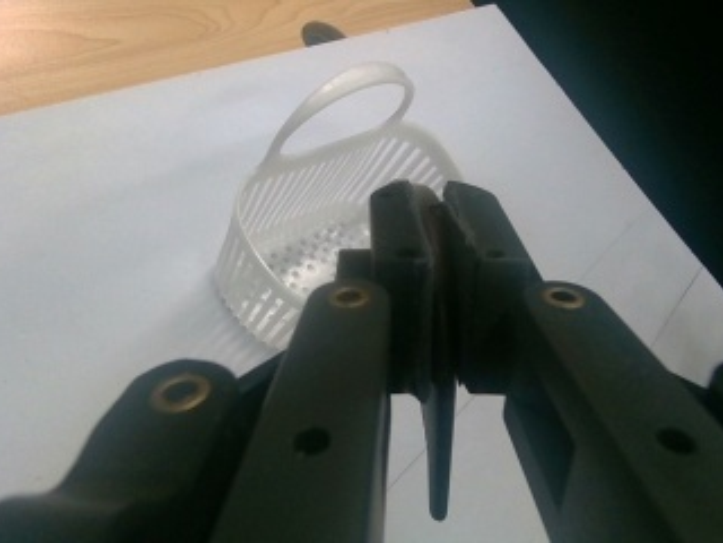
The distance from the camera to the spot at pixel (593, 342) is 2.6 inches.
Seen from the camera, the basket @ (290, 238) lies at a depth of 12.8 inches.
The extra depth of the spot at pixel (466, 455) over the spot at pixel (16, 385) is 3.1 inches.
